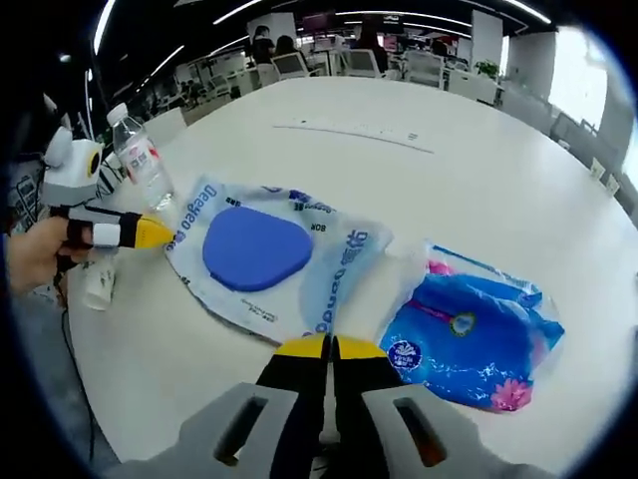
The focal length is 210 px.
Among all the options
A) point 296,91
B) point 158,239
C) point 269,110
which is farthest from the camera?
point 296,91

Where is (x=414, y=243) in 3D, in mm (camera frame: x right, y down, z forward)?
(71, 1, 164)

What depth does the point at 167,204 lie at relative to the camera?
9.60 inches

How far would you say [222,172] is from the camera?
268 mm

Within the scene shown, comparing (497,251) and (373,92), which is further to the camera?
(373,92)

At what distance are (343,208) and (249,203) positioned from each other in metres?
0.09

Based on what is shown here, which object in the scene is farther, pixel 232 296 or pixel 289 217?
pixel 289 217

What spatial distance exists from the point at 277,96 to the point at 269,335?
0.68m

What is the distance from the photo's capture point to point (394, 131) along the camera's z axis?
0.29 meters

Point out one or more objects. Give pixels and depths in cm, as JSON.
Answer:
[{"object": "white tabletop", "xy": [469, 190], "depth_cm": 19.9}]

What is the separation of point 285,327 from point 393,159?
226 millimetres

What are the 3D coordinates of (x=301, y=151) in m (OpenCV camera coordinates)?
(-0.037, -0.128, 0.273)

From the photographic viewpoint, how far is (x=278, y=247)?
15.9 centimetres

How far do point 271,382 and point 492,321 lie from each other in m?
0.13

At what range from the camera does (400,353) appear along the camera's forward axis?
10.9 centimetres

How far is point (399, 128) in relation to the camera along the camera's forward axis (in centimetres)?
30.2

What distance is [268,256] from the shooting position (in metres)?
0.15

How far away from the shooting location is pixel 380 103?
0.40 meters
